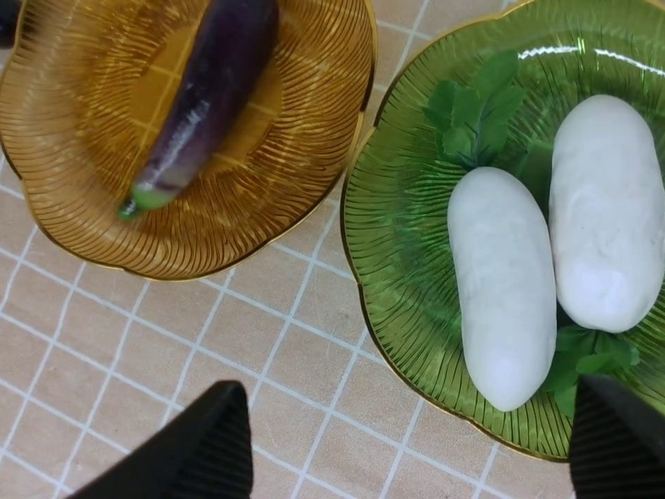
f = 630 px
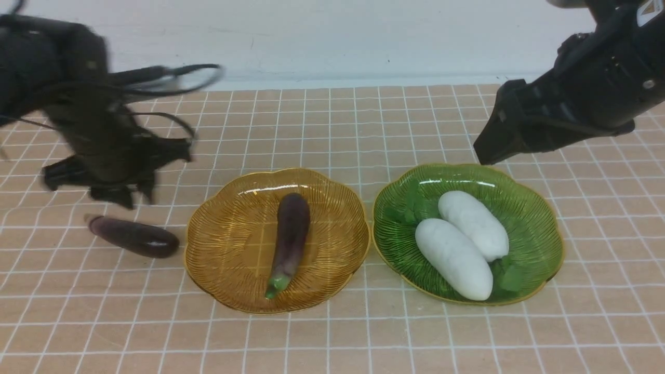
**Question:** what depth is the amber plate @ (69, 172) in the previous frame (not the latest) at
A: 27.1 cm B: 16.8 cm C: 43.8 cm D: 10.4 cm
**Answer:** C

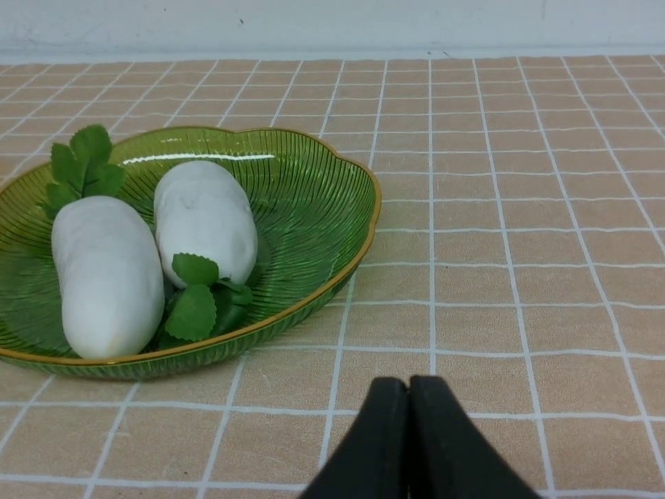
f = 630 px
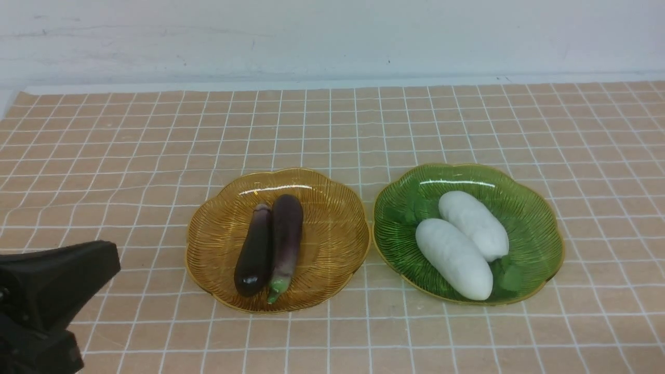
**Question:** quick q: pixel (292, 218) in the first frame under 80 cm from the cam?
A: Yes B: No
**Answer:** A

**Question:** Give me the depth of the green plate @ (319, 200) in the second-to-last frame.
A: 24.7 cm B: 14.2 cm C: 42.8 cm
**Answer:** C

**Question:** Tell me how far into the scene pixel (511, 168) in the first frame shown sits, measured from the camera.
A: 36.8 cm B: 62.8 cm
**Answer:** A

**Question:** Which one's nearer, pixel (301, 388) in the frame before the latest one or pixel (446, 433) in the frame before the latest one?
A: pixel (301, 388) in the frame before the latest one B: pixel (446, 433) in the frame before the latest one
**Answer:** B

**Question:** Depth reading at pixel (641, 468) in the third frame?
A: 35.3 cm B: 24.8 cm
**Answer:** B

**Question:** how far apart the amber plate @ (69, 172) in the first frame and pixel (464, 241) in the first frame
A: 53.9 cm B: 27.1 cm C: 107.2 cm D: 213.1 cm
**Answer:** B

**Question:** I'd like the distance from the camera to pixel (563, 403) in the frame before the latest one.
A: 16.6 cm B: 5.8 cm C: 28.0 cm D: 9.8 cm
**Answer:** C

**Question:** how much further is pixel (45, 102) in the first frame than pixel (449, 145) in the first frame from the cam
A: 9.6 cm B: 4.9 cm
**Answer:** A

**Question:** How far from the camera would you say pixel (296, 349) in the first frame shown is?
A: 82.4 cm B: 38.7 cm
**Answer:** B

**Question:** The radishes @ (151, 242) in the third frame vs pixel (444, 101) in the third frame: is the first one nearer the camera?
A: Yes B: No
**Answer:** A

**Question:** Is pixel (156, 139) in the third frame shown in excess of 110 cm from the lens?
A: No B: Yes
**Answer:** A

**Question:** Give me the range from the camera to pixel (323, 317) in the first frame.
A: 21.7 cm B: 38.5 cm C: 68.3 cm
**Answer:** B

